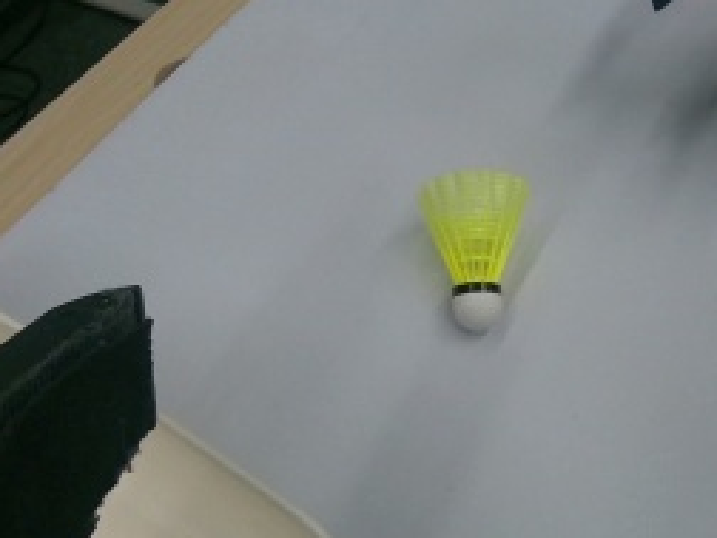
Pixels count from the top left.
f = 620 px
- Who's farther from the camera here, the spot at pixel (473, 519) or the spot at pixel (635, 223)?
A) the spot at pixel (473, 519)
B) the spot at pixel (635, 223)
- B
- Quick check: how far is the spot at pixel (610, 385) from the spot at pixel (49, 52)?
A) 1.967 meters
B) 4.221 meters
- A
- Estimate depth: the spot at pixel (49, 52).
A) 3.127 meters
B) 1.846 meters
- B
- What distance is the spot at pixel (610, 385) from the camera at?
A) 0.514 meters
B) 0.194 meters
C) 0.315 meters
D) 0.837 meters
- C
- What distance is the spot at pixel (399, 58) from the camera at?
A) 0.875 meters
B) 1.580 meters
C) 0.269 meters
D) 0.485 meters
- D
